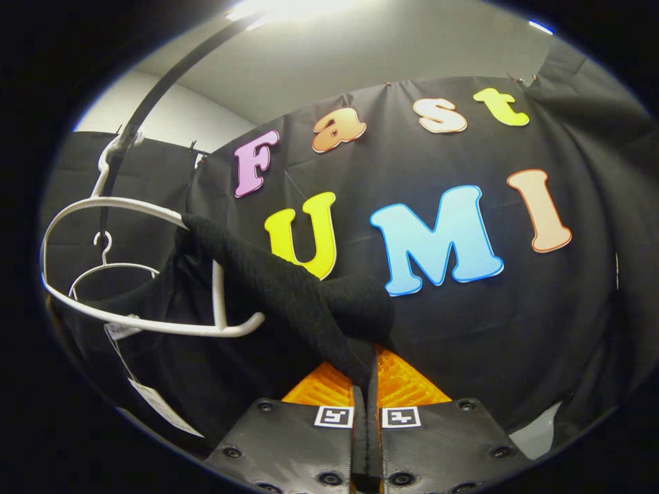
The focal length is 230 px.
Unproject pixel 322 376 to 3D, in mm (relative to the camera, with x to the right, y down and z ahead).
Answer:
(-7, 77, 97)

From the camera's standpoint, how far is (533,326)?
369 millimetres

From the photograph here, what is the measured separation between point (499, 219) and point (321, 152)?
670 mm

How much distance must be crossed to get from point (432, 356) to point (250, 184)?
980 millimetres

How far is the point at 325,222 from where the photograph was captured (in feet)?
2.245

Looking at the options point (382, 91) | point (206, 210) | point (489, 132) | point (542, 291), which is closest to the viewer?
point (542, 291)

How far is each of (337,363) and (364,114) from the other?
3.102ft

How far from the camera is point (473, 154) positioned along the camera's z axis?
52.5 centimetres

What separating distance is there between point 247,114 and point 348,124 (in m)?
2.185

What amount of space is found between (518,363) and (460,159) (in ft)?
2.461

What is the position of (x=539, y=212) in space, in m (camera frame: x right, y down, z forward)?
(0.595, -0.124, 0.405)

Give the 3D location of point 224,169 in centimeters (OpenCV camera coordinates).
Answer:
(-55.3, -44.1, 96.7)

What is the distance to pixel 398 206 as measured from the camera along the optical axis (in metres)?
0.595

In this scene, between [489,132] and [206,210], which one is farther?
[206,210]

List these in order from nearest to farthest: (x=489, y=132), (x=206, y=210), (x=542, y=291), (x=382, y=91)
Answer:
(x=542, y=291), (x=489, y=132), (x=382, y=91), (x=206, y=210)

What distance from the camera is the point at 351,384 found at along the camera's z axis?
88 millimetres

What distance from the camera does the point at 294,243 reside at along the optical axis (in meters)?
0.721

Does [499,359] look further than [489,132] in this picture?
No

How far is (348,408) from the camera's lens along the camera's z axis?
0.210 ft

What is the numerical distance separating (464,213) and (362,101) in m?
0.725

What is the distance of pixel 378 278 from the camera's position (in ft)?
1.900

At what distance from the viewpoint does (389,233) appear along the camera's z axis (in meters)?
0.590

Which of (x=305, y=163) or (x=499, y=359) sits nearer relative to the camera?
(x=499, y=359)
